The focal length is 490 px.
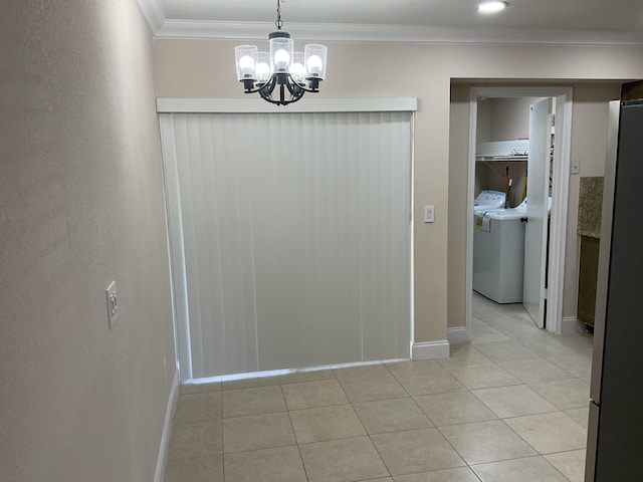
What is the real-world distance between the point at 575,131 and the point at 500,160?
164 cm

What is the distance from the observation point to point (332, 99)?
10.9ft

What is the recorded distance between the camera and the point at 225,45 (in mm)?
3176

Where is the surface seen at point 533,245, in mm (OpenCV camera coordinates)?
(2040, 43, 4664)

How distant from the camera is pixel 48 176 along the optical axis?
3.52 ft

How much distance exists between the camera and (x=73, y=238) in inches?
48.9

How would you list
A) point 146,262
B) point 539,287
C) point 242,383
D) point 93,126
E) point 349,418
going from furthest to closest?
point 539,287, point 242,383, point 349,418, point 146,262, point 93,126

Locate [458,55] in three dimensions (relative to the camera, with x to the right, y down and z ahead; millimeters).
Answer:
(984, -1330, 3484)

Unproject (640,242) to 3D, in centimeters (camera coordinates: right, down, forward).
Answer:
(93, 0, 141)

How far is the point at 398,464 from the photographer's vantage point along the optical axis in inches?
96.9

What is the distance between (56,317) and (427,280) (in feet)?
9.72

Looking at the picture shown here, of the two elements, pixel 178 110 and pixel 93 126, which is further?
pixel 178 110

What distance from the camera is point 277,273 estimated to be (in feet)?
11.4

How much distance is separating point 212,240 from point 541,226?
2927mm

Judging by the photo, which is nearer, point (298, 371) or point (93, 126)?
point (93, 126)

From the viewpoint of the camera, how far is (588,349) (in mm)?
3910

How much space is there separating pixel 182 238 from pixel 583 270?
332 cm

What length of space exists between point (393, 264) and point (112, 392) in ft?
8.05

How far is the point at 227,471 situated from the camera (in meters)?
2.43

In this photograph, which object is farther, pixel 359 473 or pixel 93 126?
pixel 359 473

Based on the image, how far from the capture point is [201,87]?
3176 mm

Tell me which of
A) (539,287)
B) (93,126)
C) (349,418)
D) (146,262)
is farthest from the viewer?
(539,287)

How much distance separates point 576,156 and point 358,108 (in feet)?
6.62
